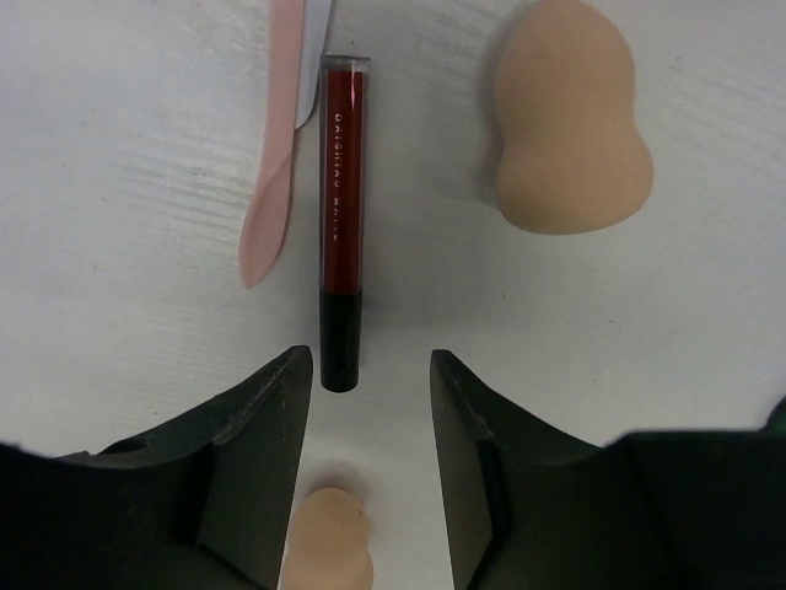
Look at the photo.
In image coordinates where x increases rightward, what sign, positive or negative, does the horizontal displacement from the pink stick at (274, 160) to the sponge at (568, 117) have?
positive
With image rows numbered from the top starting at zero, is the row number of the dark red stick at (340, 223) smaller than that of the sponge at (568, 117)?
no
Between the sponge at (568, 117) and the image centre, which has the smaller pixel x-coordinate, the object or the centre?
the centre
If the image is revealed gradually from the bottom up, which of the dark red stick at (340, 223) or the sponge at (568, 117) appears first?
the dark red stick
